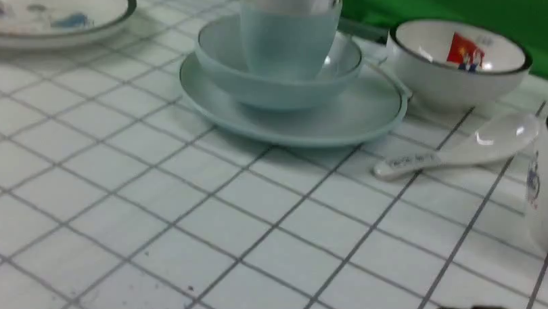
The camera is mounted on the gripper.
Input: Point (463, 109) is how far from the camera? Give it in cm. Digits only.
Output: 51.1
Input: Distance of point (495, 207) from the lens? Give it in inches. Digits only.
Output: 16.3
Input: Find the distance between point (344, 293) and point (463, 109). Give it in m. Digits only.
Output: 0.245
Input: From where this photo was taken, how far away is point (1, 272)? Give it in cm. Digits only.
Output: 30.7
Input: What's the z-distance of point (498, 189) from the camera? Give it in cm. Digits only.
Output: 43.4
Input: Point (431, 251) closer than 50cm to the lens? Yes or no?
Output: Yes
